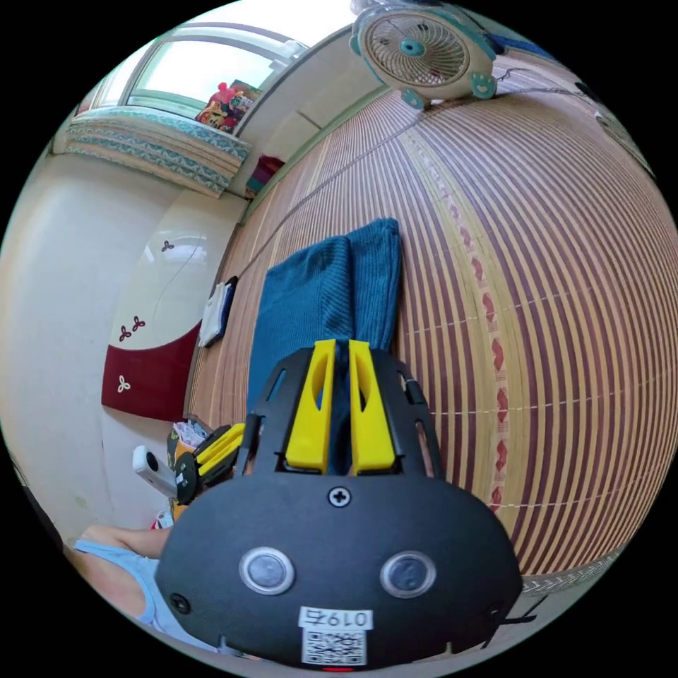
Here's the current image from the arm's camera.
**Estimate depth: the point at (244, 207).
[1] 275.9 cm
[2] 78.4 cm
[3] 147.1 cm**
[3]

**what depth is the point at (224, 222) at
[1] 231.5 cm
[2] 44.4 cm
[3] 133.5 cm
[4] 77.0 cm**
[3]

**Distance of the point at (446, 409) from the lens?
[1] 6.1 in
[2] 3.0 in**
[1]

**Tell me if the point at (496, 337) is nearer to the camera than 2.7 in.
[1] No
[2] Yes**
[1]

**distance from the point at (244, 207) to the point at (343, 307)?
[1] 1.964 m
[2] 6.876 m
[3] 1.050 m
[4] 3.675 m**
[1]

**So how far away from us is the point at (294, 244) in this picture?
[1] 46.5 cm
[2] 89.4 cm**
[1]

